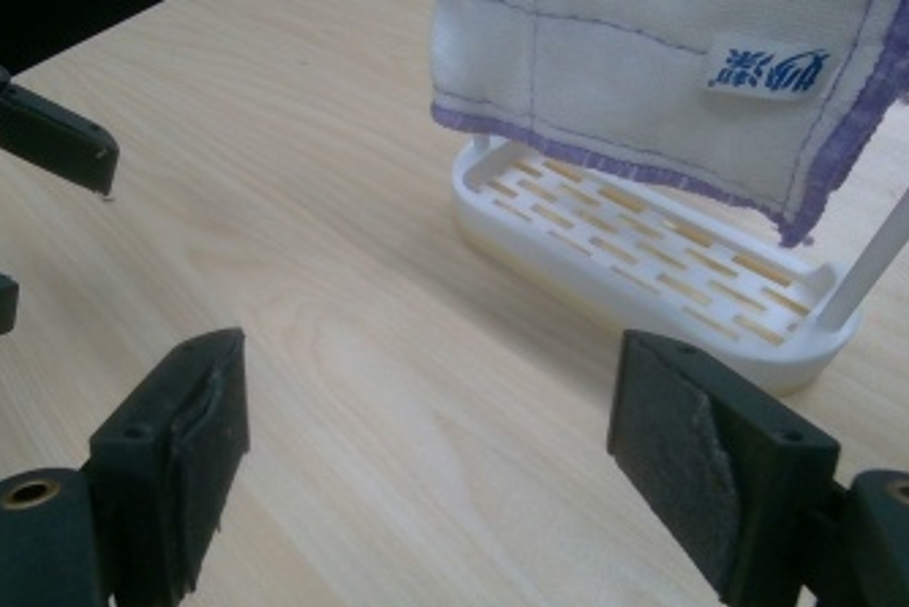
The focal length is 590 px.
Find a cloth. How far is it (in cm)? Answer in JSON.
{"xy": [717, 99], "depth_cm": 15.3}
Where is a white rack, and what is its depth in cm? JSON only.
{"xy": [673, 276], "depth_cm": 23.2}
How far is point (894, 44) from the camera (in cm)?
12.5
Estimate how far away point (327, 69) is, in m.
0.388
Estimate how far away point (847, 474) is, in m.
0.189
